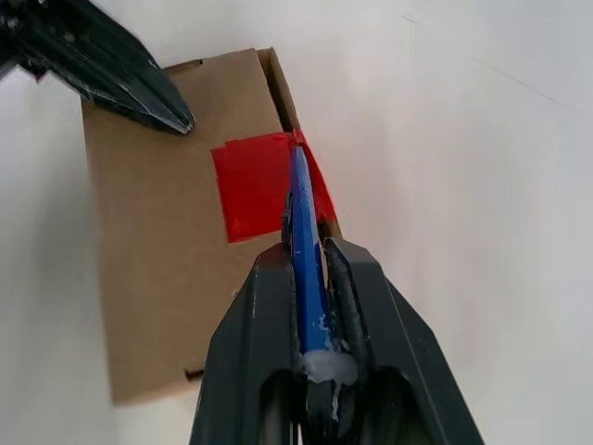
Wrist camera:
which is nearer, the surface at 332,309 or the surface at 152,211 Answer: the surface at 332,309
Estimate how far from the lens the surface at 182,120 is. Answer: approximately 0.164 metres
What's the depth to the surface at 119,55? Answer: approximately 0.151 metres
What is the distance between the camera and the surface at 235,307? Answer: approximately 0.066 metres
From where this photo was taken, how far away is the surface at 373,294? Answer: approximately 0.067 metres
